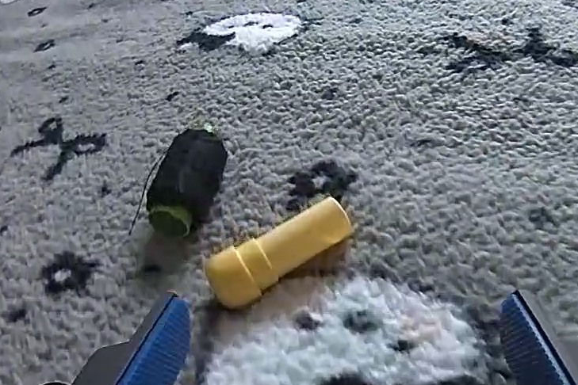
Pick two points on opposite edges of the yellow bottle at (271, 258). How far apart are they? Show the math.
Physical size ≈ 5.5 cm
Edges: (213, 289), (349, 219)
Size in pixels = sqrt((349 - 213)^2 + (289 - 219)^2) = 153 px
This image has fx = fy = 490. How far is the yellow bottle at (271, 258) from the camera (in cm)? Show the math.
Distance from the camera = focal length * physical size / size in pixels = 490 * 5.5 / 153 = 17.6 cm
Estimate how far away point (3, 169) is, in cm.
25.6
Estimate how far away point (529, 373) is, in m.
0.091
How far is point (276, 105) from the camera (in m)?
0.258
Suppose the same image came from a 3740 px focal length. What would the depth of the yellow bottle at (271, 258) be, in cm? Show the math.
Distance from the camera = focal length * physical size / size in pixels = 3740 * 5.5 / 153 = 134.4 cm
